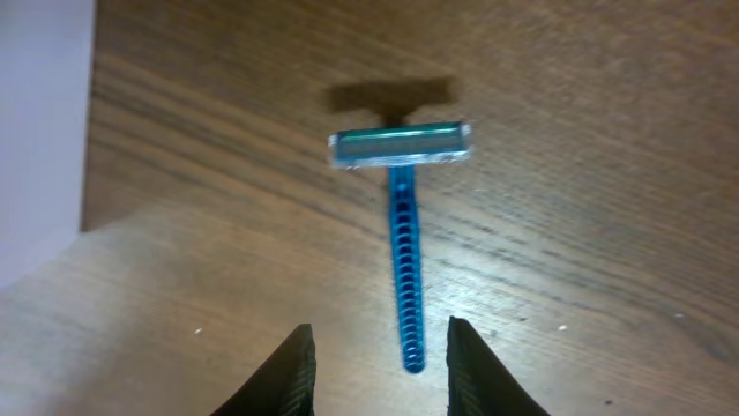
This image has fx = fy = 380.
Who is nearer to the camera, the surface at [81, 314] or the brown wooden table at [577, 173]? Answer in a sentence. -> Measured from the camera, the closer of the surface at [81, 314] and the brown wooden table at [577, 173] is the brown wooden table at [577, 173].
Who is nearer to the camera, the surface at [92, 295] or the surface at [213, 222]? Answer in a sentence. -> Measured from the camera, the closer of the surface at [92, 295] and the surface at [213, 222] is the surface at [213, 222].
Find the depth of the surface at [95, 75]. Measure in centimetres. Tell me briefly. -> The surface at [95, 75] sits 13.1 centimeters from the camera.
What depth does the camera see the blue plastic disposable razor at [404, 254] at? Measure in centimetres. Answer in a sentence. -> The camera is separated from the blue plastic disposable razor at [404, 254] by 14.3 centimeters.
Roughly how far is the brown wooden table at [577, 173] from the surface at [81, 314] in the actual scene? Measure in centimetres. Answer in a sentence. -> The estimated distance from the surface at [81, 314] to the brown wooden table at [577, 173] is 23.5 centimeters.
